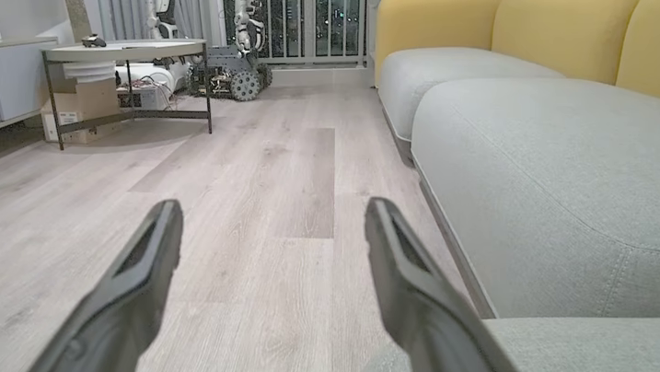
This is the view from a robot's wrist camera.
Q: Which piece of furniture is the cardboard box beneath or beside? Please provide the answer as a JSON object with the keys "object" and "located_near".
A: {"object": "cardboard box", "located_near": "low table"}
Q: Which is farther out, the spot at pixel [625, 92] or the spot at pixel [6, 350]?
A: The spot at pixel [625, 92]
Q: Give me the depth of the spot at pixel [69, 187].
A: Around 1.59m
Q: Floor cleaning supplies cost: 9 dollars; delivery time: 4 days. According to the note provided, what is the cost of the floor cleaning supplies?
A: The floor cleaning supplies cost 9 dollars.
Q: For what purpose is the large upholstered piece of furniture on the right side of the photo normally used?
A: It is normally used for sitting or lounging.
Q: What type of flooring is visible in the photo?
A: Light wood-look plank flooring
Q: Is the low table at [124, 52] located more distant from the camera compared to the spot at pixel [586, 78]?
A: Yes
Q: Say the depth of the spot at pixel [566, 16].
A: Around 1.79m
